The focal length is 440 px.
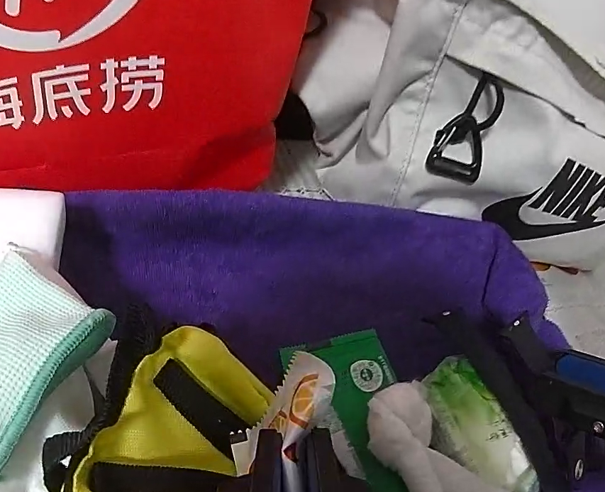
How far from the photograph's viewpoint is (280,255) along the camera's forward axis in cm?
23.6

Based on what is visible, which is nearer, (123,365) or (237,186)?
(123,365)

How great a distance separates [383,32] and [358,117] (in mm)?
55

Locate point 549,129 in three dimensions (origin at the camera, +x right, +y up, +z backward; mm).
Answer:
(147, 77, -228)

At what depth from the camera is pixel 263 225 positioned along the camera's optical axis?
0.747ft

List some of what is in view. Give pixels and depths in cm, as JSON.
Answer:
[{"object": "grey Nike bag", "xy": [497, 108], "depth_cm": 21.3}, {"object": "small white snack sachet", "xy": [298, 407], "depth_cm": 11.2}, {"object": "purple towel", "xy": [298, 265], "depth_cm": 23.8}, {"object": "white twisted cloth", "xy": [412, 435], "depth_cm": 16.1}, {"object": "red tote bag", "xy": [71, 16], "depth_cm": 14.2}, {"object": "yellow pouch", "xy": [164, 442], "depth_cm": 12.1}]

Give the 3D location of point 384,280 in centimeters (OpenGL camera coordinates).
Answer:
(4.7, -1.9, -24.7)

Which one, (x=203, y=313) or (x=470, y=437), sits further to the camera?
(x=203, y=313)

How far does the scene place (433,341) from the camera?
22.5cm

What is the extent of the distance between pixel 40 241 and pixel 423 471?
18.2cm

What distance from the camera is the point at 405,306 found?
0.241 metres

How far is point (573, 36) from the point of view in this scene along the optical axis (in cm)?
21.0

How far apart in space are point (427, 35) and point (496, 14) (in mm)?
42

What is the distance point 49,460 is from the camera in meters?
0.094

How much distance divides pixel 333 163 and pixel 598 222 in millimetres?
212

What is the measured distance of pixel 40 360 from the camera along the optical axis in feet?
0.358

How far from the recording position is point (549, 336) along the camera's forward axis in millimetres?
217

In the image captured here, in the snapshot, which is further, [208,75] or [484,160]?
[484,160]
